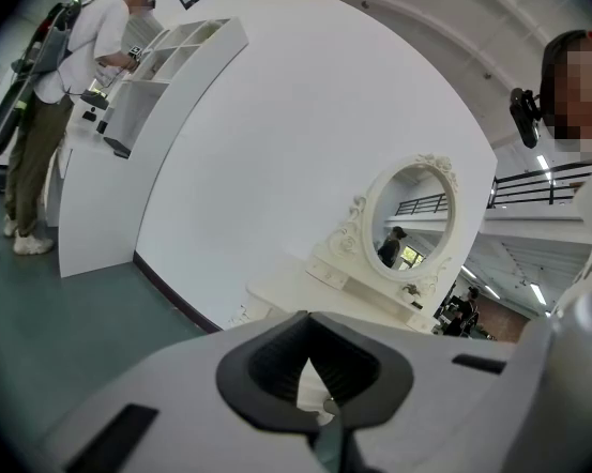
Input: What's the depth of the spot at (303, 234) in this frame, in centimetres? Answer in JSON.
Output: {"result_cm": 78.1}
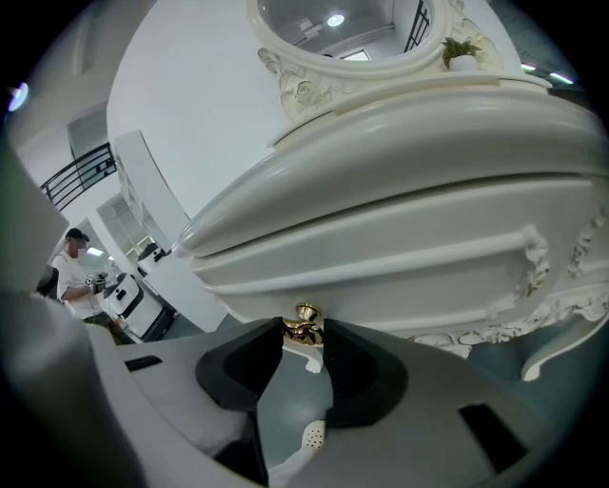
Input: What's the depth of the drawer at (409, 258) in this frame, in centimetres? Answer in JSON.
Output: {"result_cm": 6.3}
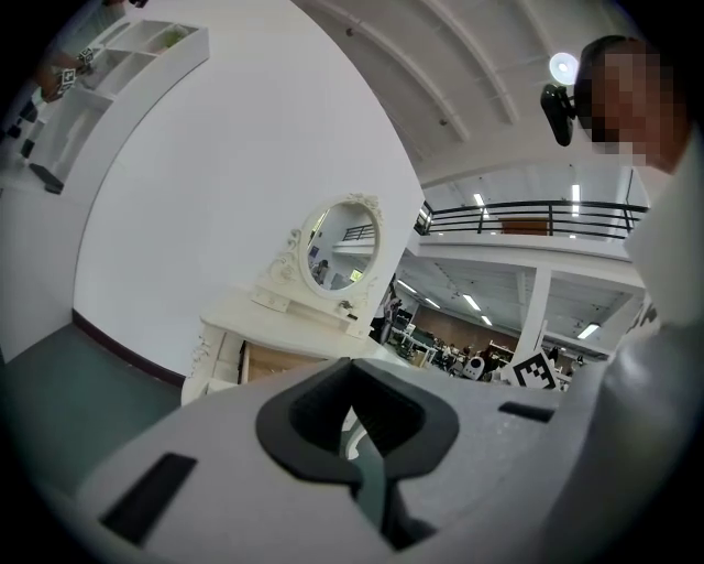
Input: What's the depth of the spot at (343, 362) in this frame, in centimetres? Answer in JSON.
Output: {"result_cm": 9.7}
